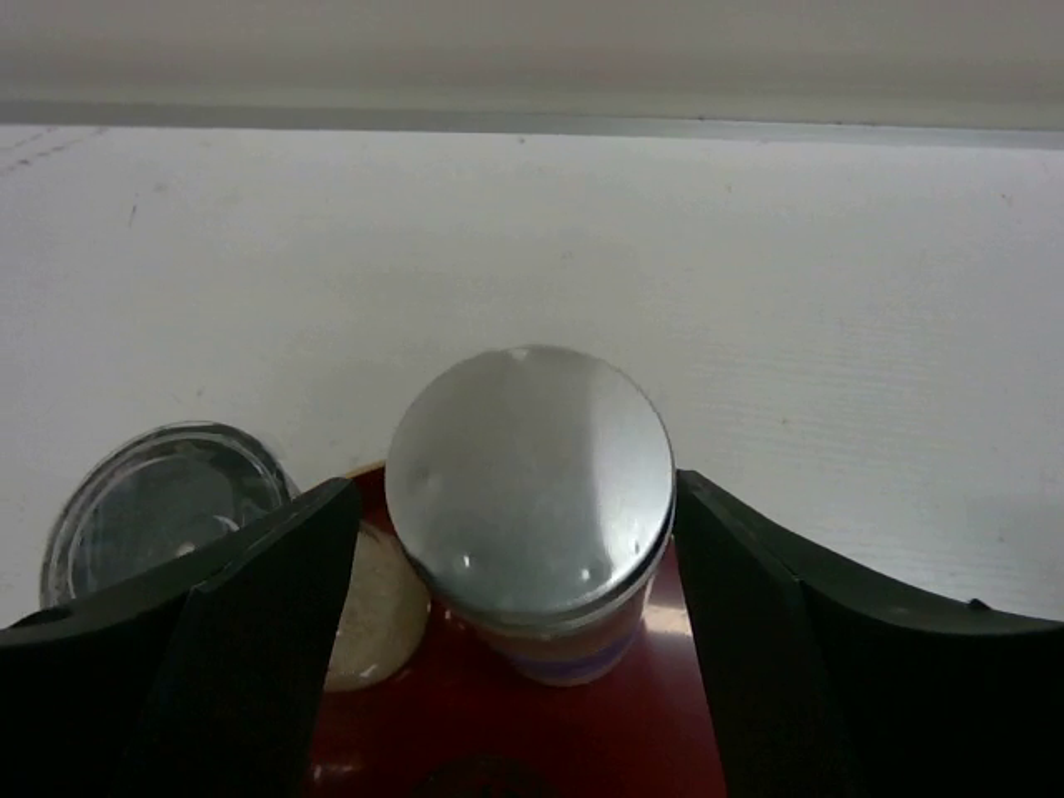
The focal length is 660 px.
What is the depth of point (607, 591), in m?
0.12
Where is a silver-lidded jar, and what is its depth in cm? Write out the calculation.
Pixel: (529, 474)
Endpoints: (426, 390), (646, 590)
Size in the image = sqrt((646 - 426)^2 + (590 - 390)^2) = 297 px
Real size: about 6.1 cm
Distance from the camera = focal length * real size / size in the image = 660 * 6.1 / 297 = 13.6 cm
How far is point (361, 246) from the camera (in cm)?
34.7
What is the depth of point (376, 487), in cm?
27.2
